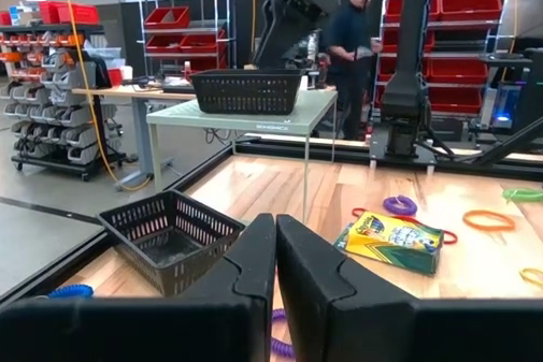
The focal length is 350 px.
Input: What distance separates the yellow-green crayon box @ column 396, row 242 from the camera?
A: 40.5 cm
B: 26.9 cm
Output: A
Input: how wide the black basket @ column 236, row 91 is?
A: 5.6 cm
B: 10.2 cm
Output: A
Input: Quick question, how long is the black basket @ column 236, row 91?
A: 25.8 cm
B: 13.6 cm
Output: B
Input: I'm trying to figure out if the black basket @ column 236, row 91 or the purple coil @ column 398, row 204 is closer to the camera. Which?
A: the black basket
B: the purple coil
Output: A
